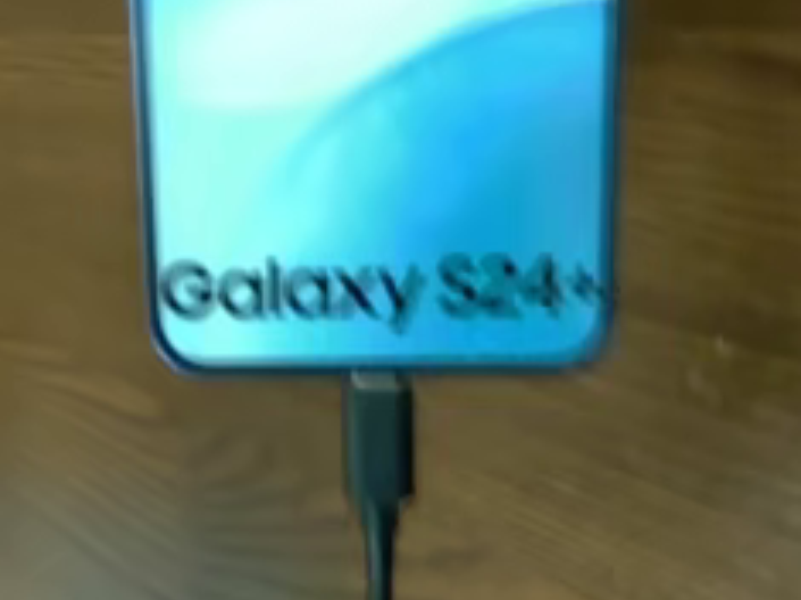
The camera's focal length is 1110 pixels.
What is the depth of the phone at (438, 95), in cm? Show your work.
Actual size ~ 7.4 cm
Opposite edges: (138, 95), (615, 95)
Apparent size = 615 - 138 = 477 px
Distance = focal length * actual size / apparent size = 1110 * 7.4 / 477 = 17.2 cm
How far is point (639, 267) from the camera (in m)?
0.317
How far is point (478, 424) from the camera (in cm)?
35.8
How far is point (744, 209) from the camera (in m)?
0.294
